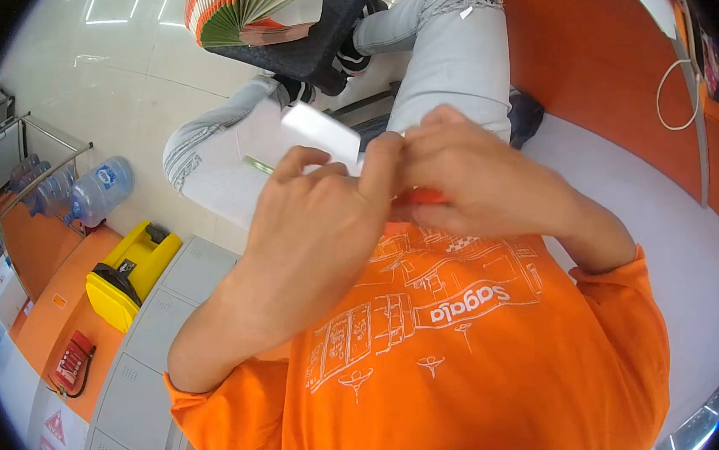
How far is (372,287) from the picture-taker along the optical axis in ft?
0.910

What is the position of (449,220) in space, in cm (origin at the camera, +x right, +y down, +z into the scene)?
(6.5, -0.4, 18.1)

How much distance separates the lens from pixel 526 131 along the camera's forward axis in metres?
0.859

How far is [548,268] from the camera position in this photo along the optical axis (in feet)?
0.635

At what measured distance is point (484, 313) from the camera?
18.6cm

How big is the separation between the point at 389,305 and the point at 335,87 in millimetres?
769

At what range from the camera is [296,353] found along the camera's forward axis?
248mm

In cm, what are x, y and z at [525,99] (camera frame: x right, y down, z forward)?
(66.8, -51.8, 80.8)

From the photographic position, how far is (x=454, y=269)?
23.7cm

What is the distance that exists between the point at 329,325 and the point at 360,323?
3.7 centimetres

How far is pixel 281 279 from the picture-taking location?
138 mm

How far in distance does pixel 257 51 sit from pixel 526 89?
961 mm

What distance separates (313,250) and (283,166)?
0.215 feet

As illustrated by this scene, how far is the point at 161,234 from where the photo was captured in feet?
3.695

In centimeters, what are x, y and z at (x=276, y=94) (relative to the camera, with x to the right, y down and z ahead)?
(-19.8, -31.4, 54.6)

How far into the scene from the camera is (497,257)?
8.95 inches
